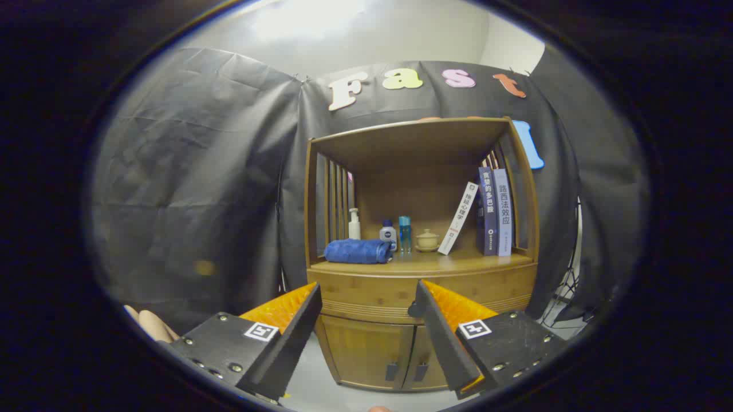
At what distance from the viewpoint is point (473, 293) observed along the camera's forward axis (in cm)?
30.1

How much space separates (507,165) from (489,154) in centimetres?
13.6

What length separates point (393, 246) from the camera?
0.655 m

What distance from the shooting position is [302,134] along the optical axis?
2.795 ft

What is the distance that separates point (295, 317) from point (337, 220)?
1.878ft

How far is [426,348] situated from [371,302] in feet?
0.638

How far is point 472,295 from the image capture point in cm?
30.2

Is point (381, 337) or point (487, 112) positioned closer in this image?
point (381, 337)

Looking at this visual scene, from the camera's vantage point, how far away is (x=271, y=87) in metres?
0.753

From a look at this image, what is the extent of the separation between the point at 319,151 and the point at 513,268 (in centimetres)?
62.7

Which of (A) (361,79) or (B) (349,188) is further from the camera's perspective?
(A) (361,79)

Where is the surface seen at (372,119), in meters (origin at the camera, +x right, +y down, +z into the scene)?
(0.009, -0.556, 0.854)

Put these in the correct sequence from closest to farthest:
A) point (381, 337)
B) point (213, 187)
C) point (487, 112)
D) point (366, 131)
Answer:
1. point (381, 337)
2. point (366, 131)
3. point (213, 187)
4. point (487, 112)

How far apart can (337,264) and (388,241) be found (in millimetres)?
159

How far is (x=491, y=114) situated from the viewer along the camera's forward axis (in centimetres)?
69.1

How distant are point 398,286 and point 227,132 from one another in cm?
88.7

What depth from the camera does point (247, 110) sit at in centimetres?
62.0

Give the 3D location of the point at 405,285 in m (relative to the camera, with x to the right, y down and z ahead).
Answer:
(0.069, 0.163, 0.343)

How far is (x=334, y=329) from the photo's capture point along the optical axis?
37.8 centimetres

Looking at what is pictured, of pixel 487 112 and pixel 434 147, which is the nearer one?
pixel 434 147

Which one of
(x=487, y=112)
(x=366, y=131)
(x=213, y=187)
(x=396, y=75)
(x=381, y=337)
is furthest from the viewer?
(x=396, y=75)

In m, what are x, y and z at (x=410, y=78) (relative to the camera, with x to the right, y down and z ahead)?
(0.241, -0.929, 0.823)

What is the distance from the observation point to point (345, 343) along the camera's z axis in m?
0.368
